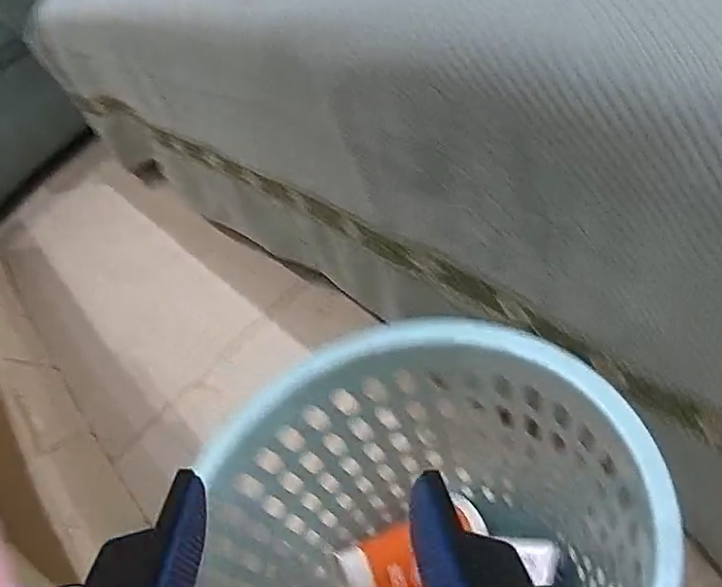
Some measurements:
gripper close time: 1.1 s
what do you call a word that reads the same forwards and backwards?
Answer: a palindrome
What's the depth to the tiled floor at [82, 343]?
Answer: 86.5 centimeters from the camera.
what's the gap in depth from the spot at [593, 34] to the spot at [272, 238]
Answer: That's about 49.1 centimeters.
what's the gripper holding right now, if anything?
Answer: Nothing is visibly held; the jaws are apart over the basket.
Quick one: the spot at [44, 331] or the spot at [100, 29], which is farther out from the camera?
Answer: That's the spot at [44, 331].
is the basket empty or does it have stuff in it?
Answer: It has a few items in the bottom, so it isn't empty.
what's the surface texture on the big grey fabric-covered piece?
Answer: fine ribbed lines
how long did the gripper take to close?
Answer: 1.1 s
